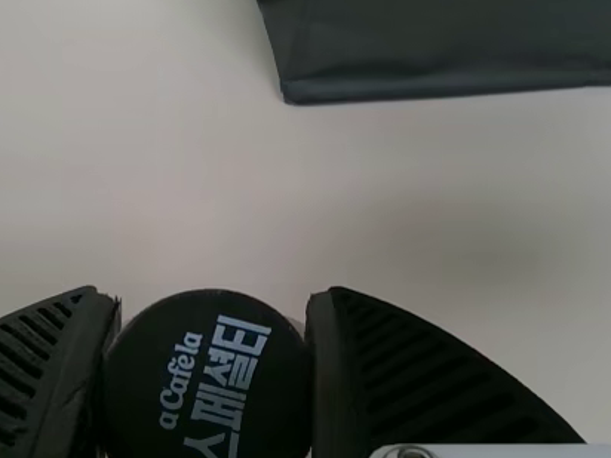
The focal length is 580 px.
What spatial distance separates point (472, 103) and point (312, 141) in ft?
0.445

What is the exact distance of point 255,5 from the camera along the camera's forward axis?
1.505 ft

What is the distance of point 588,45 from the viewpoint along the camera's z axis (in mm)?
460

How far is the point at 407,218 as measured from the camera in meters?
0.389

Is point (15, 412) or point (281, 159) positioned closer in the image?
point (15, 412)

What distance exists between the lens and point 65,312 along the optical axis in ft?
0.360

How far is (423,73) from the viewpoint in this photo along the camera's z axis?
0.437m

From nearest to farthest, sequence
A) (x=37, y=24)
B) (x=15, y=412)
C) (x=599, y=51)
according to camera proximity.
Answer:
(x=15, y=412) < (x=37, y=24) < (x=599, y=51)

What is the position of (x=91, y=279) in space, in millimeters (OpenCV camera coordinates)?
(-123, 29, 321)

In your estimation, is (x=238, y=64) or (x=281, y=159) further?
(x=238, y=64)

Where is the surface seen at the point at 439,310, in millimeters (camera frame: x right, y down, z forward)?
(81, 50, 360)

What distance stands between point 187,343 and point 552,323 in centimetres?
32.5

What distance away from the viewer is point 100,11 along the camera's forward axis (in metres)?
0.423

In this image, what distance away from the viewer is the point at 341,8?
0.371 m

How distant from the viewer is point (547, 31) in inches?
17.12

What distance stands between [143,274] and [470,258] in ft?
0.682

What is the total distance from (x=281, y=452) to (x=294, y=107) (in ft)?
1.121

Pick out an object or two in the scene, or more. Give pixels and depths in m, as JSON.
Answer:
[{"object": "coffee bottle", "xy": [208, 402], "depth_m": 0.098}]
